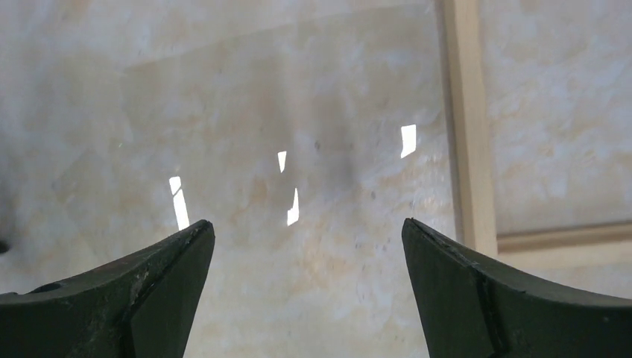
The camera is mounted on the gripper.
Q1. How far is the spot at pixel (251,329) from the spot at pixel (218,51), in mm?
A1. 224 mm

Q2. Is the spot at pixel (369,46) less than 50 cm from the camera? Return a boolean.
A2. true

